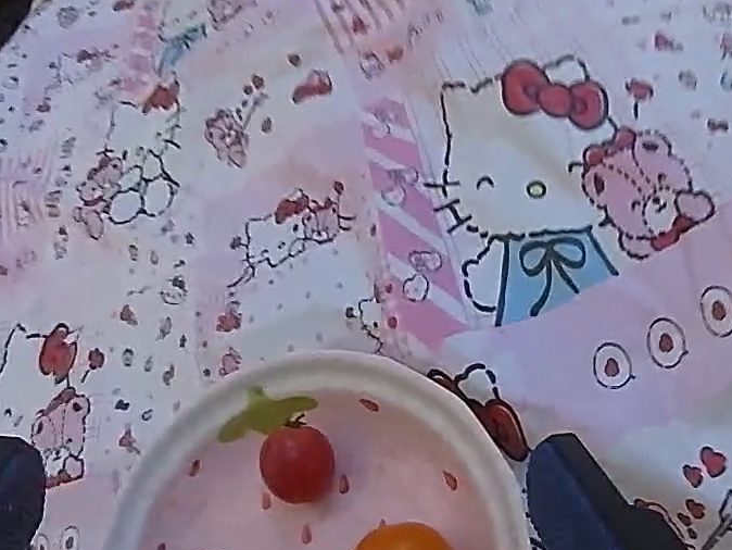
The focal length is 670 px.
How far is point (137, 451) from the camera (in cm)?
32.4
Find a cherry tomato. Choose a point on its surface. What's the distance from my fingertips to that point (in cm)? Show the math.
Where the fingertips would meet: at (290, 446), depth ≈ 12.9 cm
Cherry tomato: at (297, 458), depth ≈ 27.0 cm
Ahead = object depth - fingertip depth = 27.0 - 12.9 = 14.1 cm
Right of the fingertips ≈ 0.4 cm
Down from the fingertips ≈ 4.5 cm
Total distance = √(ahead² + right² + down²) = √(14.1² + 0.4² + 4.5²) = 14.8 cm
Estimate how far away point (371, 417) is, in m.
0.274
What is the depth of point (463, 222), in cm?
28.8
